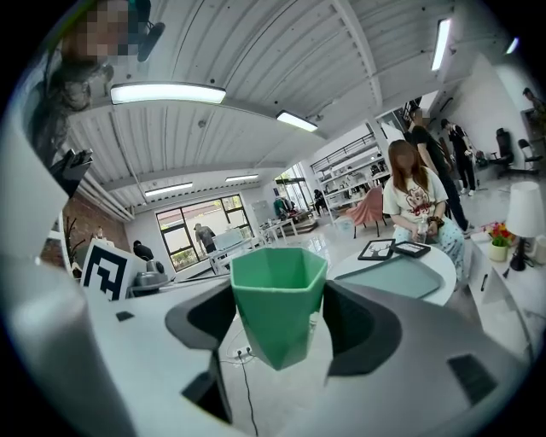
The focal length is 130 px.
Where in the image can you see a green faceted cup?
(279,303)

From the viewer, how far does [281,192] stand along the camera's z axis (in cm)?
529.9

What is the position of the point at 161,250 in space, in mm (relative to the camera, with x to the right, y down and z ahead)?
(-3776, 1087, 3362)

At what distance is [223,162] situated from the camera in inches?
129.00

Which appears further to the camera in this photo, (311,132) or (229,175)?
(229,175)

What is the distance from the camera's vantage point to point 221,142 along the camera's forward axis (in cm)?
244.7

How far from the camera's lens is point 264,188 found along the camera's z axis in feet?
18.687

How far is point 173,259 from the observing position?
3.645 m

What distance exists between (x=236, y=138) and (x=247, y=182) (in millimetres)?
2916

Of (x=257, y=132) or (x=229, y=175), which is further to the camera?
(x=229, y=175)

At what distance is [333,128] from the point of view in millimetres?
3241

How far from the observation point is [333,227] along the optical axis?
3763 mm

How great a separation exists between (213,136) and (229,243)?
208.8 centimetres

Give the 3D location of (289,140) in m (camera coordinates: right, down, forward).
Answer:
(0.385, -2.187, 3.314)

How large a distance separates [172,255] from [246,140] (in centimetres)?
433.9

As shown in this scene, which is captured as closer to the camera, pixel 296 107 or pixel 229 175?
pixel 296 107

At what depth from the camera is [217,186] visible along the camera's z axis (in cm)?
471.4

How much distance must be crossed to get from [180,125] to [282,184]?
4295 mm
